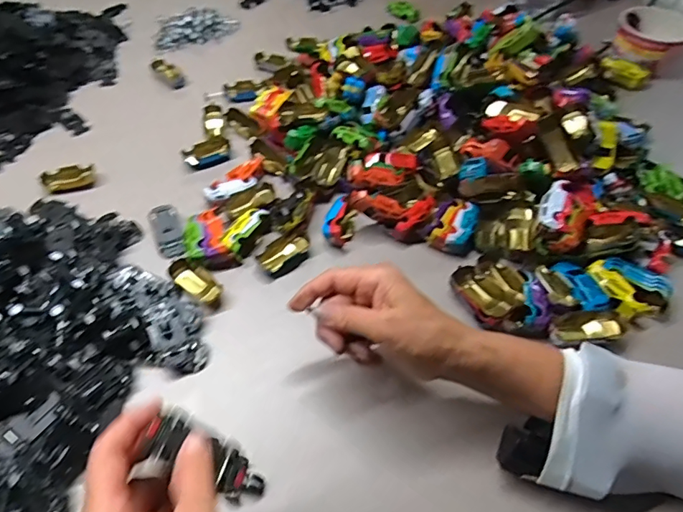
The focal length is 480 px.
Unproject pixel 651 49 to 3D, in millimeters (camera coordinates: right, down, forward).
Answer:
(374, -253, 635)

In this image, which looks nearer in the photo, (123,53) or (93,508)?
(93,508)

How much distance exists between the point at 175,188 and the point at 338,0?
1.683 ft

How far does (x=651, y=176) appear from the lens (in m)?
0.55

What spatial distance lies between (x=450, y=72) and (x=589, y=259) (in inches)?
11.57

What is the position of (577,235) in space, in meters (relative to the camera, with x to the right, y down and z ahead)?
(0.223, -0.020, 0.490)

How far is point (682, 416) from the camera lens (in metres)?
0.37

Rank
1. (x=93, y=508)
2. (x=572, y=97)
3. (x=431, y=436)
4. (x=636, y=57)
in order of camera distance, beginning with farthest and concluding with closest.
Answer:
1. (x=636, y=57)
2. (x=572, y=97)
3. (x=431, y=436)
4. (x=93, y=508)

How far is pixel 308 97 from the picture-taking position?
2.212 feet

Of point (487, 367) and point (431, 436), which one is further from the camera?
point (431, 436)

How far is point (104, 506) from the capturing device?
0.23 meters

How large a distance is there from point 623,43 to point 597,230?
31.3 cm

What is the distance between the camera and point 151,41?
0.76 metres

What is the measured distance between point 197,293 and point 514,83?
0.46 metres

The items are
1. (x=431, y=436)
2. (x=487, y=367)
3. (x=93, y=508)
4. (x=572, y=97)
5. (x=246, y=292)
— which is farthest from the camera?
(x=572, y=97)

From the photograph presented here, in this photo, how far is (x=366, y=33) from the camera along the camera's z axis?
0.71 metres

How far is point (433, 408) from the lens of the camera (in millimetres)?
427

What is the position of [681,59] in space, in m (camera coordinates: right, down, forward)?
(0.420, -0.246, 0.655)

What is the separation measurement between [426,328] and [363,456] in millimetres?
133

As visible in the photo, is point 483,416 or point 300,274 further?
point 300,274

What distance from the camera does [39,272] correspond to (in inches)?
17.37

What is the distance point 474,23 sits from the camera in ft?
2.29

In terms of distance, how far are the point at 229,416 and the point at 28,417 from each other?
166mm
